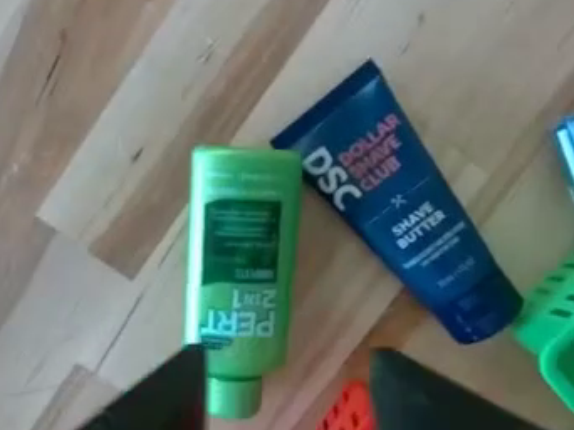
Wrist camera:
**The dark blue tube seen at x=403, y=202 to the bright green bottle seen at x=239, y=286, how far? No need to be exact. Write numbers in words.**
Six centimetres.

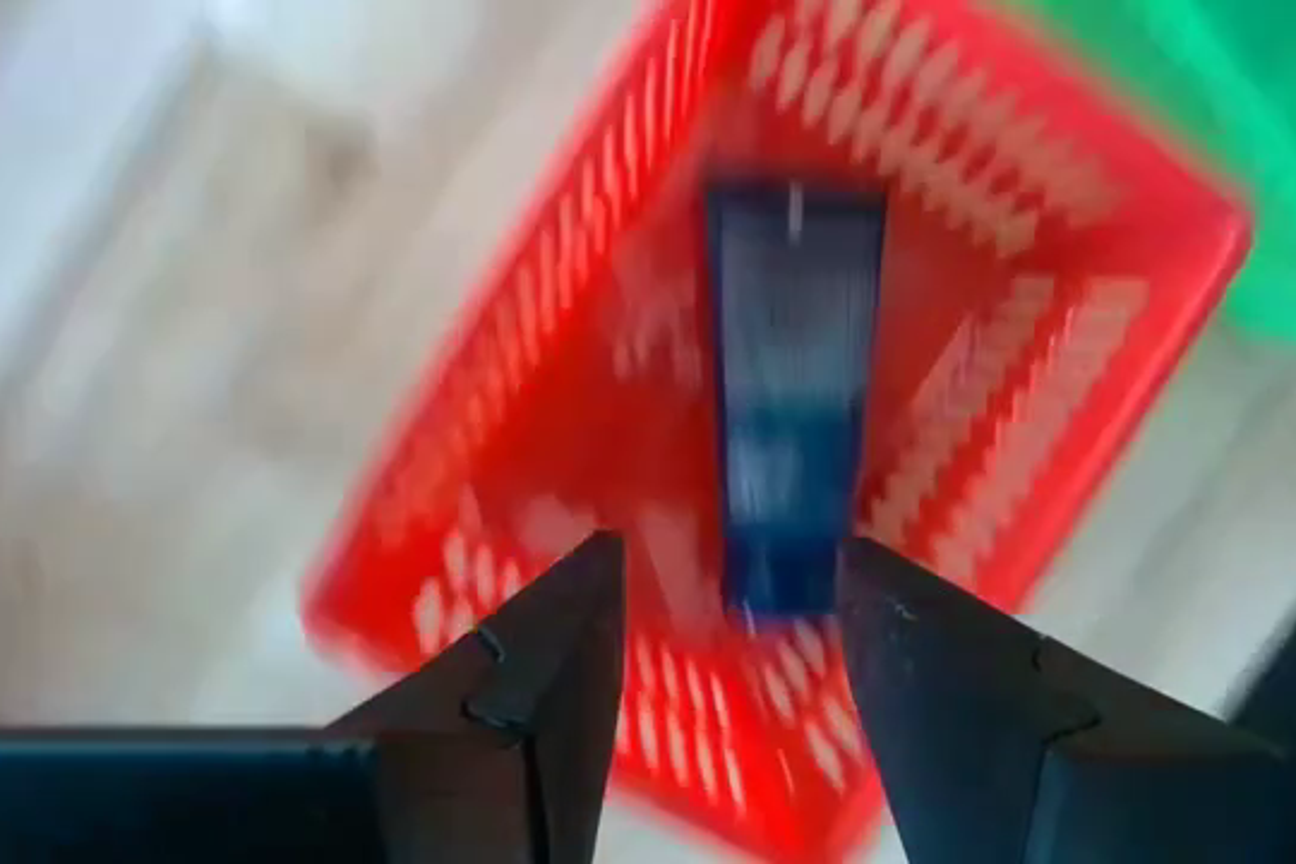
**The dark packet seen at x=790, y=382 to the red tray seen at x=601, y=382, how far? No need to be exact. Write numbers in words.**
Four centimetres.

